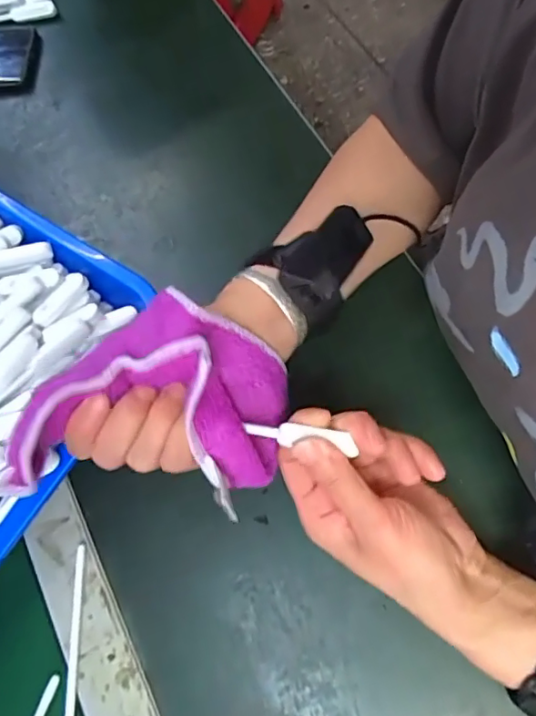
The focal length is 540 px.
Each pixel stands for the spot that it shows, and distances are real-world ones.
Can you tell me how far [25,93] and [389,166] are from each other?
0.360 meters

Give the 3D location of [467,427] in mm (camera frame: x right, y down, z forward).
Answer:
(137, 44, 376)

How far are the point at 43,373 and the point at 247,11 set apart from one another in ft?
4.314

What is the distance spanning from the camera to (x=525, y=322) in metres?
0.268

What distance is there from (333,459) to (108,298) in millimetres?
223

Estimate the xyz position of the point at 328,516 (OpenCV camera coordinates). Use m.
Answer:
(0.034, 0.083, 0.308)

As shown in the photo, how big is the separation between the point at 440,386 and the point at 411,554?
138 millimetres

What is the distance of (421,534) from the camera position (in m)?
0.288

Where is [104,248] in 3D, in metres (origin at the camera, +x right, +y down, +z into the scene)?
(-0.134, -0.094, 0.443)

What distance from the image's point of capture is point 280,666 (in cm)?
35.7

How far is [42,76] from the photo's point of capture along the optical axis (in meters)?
0.495

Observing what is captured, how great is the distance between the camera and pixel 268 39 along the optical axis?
4.412 feet

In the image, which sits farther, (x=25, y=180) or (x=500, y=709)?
(x=25, y=180)

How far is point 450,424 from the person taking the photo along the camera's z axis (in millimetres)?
379

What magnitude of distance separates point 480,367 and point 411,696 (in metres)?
0.198

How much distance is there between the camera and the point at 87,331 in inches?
14.84

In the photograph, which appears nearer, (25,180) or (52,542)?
(52,542)

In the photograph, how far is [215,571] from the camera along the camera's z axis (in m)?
0.375

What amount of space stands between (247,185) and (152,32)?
0.215 m

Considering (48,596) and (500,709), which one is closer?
(500,709)

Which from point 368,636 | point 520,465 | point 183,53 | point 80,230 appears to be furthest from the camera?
point 183,53

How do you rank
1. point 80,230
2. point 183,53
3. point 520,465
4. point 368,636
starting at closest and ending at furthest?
point 520,465
point 368,636
point 80,230
point 183,53

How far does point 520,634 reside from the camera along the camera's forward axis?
294 mm
